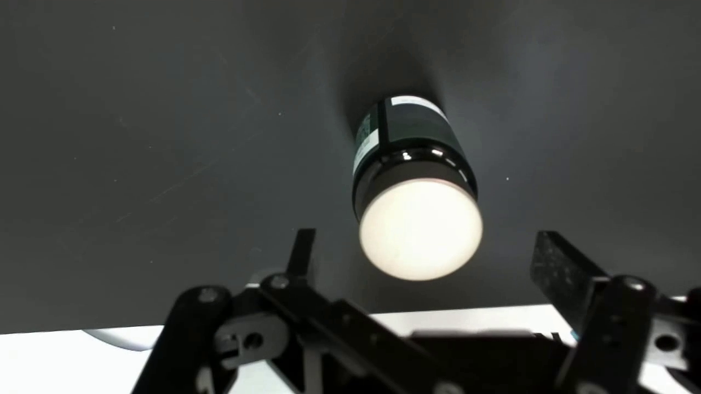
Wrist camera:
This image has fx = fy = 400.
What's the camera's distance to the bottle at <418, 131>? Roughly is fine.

Estimated at 0.20 m.

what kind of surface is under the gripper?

It's a plain dark grey surface with a few specks and faint scratches.

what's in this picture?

A dark bottle with a white cap stands on a dark grey surface, with black gripper fingers at the bottom of the frame.

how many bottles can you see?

There is one bottle.

